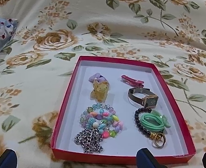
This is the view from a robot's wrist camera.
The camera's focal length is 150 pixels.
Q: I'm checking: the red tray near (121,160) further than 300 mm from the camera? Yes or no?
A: no
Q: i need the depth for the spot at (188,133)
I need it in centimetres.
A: 20.2
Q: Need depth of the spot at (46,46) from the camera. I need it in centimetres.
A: 56.1
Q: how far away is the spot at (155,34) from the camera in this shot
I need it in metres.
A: 0.626
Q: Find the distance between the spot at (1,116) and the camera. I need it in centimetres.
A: 25.3
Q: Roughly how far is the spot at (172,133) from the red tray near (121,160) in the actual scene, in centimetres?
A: 12.5
